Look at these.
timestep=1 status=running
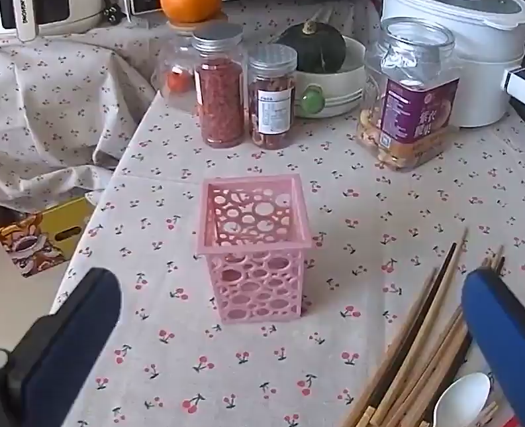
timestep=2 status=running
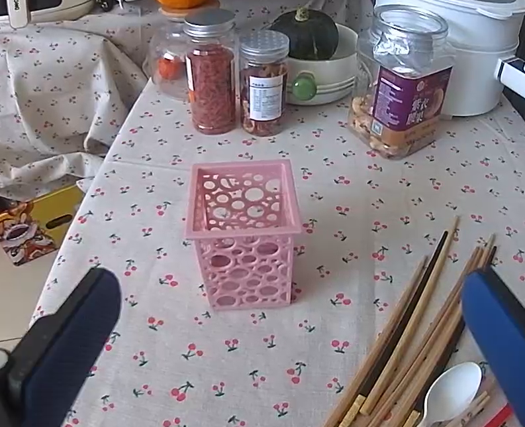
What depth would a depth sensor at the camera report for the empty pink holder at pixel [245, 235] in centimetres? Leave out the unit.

26.2

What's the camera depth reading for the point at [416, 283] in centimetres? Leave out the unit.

34.4

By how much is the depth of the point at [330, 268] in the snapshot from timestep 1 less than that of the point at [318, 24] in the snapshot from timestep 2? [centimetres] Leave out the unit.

12.4

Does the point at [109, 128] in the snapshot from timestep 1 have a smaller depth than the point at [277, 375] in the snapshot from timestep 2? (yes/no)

no

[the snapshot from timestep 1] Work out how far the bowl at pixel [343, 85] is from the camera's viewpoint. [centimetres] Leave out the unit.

49.8

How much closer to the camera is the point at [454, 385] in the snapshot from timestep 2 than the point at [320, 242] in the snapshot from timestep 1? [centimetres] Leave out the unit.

13.4

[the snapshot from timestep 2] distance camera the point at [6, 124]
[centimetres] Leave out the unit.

58.4

